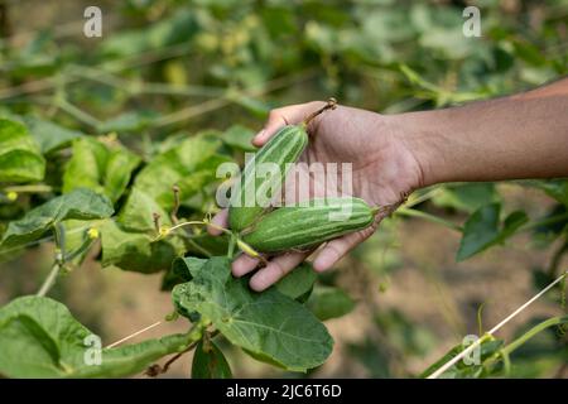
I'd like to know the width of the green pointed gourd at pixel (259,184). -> The green pointed gourd at pixel (259,184) is roughly 28 mm across.
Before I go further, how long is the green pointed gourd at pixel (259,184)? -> At full length, the green pointed gourd at pixel (259,184) measures close to 113 mm.
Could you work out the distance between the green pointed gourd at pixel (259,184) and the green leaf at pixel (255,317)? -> A straight line from the green pointed gourd at pixel (259,184) to the green leaf at pixel (255,317) would be 94 mm long.
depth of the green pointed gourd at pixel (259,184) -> Seen from the camera, the green pointed gourd at pixel (259,184) lies at a depth of 733 mm.
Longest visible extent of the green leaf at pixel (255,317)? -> The longest visible dimension of the green leaf at pixel (255,317) is 109 mm.
